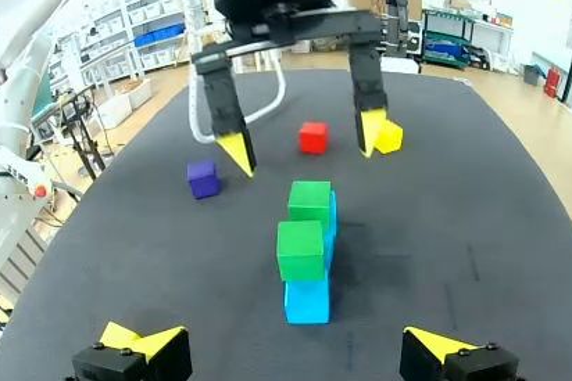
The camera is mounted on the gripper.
Query: Stretching a string straight from the camera to each, which of the purple cube at pixel (203, 178) or the green cube at pixel (299, 245) needs more string?
Result: the purple cube
Query: Which way in the image would the green cube at pixel (299, 245) need to slide to cover the purple cube at pixel (203, 178), left or right?
Result: left
Query: Pushing the purple cube at pixel (203, 178) in a straight line until it touches the green cube at pixel (299, 245): which way does the purple cube at pixel (203, 178) travel in the camera's view, left or right?
Result: right
Query: After rotating the image 180 degrees, would the red cube at pixel (314, 132) be shown higher than the green cube at pixel (299, 245)?
Result: no
